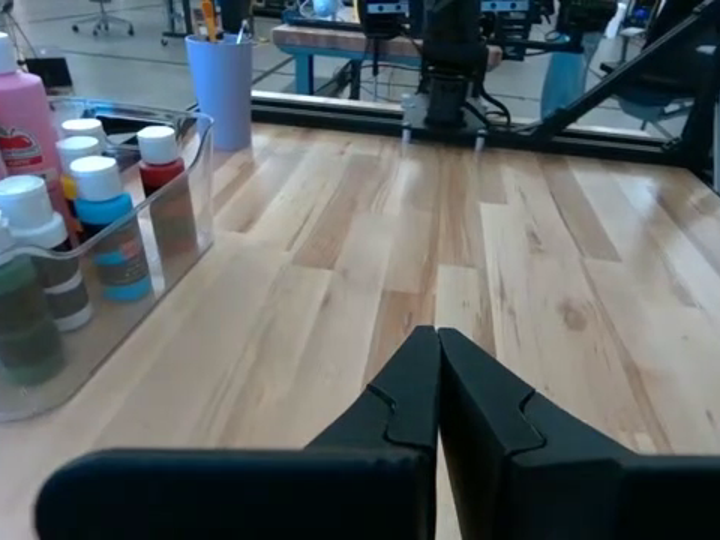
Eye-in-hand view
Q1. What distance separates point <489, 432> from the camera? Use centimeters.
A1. Maybe 6.4 centimeters.

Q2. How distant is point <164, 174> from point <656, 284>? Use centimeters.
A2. It's about 42.7 centimeters.

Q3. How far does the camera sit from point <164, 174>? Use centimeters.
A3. That's 38.7 centimeters.

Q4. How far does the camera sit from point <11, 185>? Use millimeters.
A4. It's about 289 millimeters away.

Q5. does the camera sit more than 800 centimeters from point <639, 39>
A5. no

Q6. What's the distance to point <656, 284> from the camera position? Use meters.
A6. 0.417 meters, roughly.

